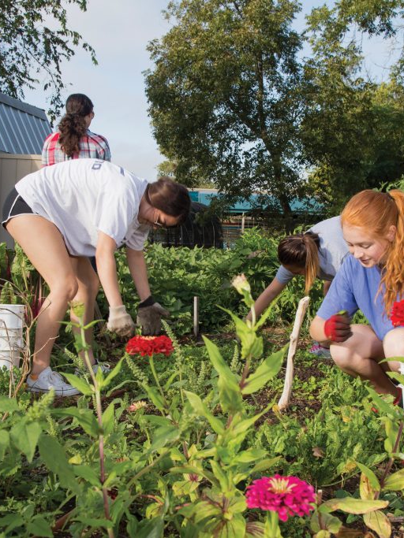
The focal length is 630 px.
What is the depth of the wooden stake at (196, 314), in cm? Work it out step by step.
Endpoints: (195, 295), (196, 339)
Physical size ≈ 28.1 cm
Apparent size = √((196 - 195)² + (339 - 295)²) = 44 px
Depth = focal length × physical size / apparent size = 630 × 28.1 / 44 = 402.3 cm
